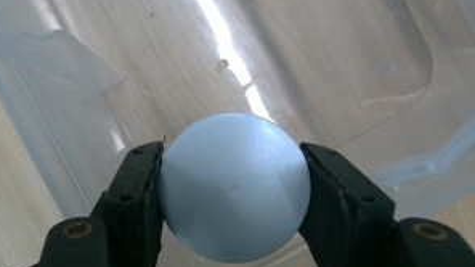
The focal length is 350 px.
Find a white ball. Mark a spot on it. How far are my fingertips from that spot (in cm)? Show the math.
Where the fingertips would meet: pixel (227, 168), depth ≈ 11.2 cm
White ball: pixel (235, 172), depth ≈ 8.5 cm
Forward = object depth - fingertip depth = 8.5 - 11.2 = -2.7 cm
Right of the fingertips ≈ 0.0 cm
Down from the fingertips ≈ 0.0 cm
Distance = sqrt(forward^2 + right^2 + down^2) = sqrt((-2.7)^2 + 0.0^2 + 0.0^2) = 2.7 cm
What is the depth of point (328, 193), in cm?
8.0
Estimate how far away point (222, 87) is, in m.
0.197
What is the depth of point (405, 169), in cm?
19.9
